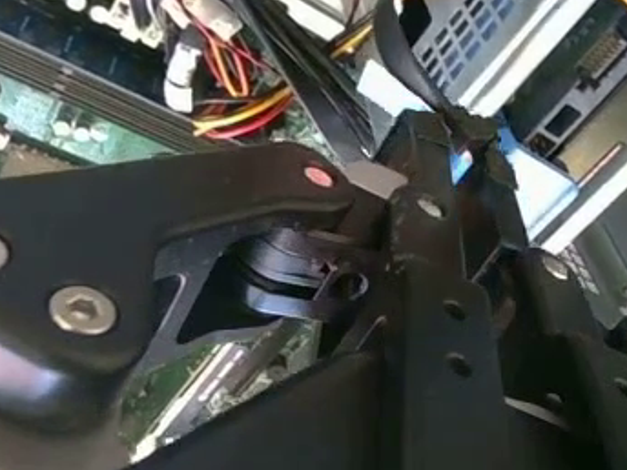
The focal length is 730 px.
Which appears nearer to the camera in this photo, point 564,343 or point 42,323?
point 42,323

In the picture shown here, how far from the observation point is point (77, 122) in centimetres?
30.6

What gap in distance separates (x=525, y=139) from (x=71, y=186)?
10.7 centimetres

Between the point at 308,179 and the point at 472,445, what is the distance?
0.172 feet

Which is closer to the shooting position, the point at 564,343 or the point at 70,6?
the point at 564,343

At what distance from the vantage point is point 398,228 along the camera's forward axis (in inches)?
4.28

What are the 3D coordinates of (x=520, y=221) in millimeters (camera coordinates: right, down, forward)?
(38, -3, 131)

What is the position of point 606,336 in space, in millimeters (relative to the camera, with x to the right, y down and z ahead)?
(47, 16, 113)

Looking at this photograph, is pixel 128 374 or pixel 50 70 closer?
pixel 128 374

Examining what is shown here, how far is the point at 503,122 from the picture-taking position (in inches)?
6.45

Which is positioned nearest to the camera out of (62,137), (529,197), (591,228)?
(529,197)

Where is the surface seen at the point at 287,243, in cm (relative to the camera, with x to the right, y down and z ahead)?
(-0.4, 0.1, 10.6)

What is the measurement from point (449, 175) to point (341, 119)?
10.4 centimetres

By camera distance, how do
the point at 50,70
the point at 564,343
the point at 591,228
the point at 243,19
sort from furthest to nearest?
the point at 50,70 → the point at 591,228 → the point at 243,19 → the point at 564,343

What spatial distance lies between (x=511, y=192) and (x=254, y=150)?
5.5 centimetres

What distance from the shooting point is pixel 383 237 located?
4.40 inches

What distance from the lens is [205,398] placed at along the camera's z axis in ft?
1.050

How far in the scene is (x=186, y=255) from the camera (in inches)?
3.61

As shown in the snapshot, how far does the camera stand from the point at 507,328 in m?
0.115

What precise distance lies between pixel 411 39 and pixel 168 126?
0.412ft

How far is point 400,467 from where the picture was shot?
0.215ft

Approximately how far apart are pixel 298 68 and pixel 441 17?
0.050m

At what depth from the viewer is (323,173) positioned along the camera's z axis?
4.48 inches
